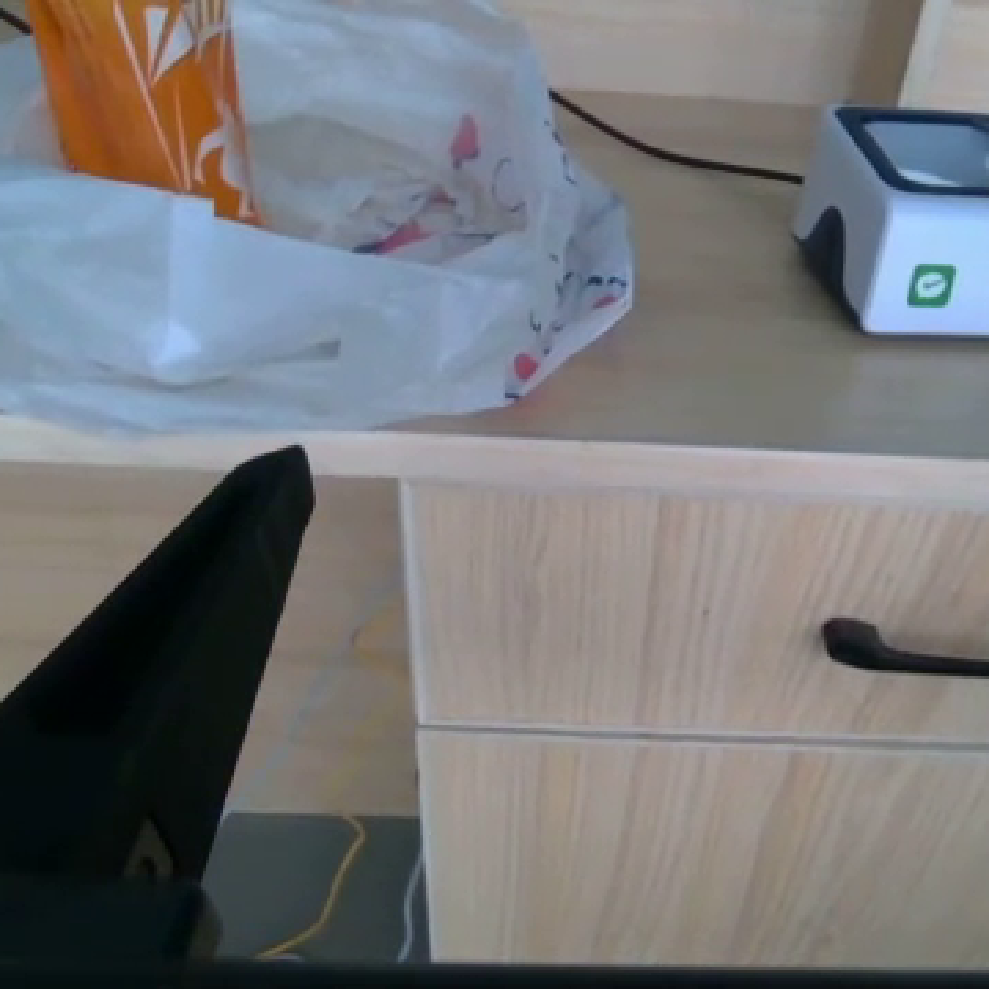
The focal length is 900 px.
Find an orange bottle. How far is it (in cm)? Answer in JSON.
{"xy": [130, 83], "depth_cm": 27.9}
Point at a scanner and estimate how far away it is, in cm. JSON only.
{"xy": [954, 221], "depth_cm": 34.6}
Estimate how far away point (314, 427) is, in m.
0.262
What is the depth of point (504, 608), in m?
0.342
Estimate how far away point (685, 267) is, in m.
0.416
